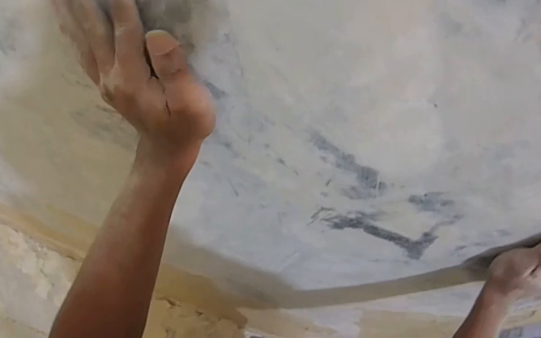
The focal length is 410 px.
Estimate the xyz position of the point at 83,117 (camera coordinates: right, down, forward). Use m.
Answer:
(-0.195, -0.054, 0.390)

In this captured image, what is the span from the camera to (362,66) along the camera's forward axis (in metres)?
0.232

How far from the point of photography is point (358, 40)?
21.7cm

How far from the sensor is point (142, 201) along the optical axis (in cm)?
30.1

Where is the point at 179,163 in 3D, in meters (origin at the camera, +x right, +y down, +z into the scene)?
(-0.069, -0.004, 0.302)

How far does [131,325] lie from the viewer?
32.4 cm

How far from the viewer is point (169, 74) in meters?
0.239

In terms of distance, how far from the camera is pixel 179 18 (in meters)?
0.238

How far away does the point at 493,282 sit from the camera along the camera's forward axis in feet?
1.223

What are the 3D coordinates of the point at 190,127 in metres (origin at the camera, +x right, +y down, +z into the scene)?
(-0.055, -0.029, 0.278)

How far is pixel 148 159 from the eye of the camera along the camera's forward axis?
0.298m

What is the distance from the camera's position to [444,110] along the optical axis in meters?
0.240
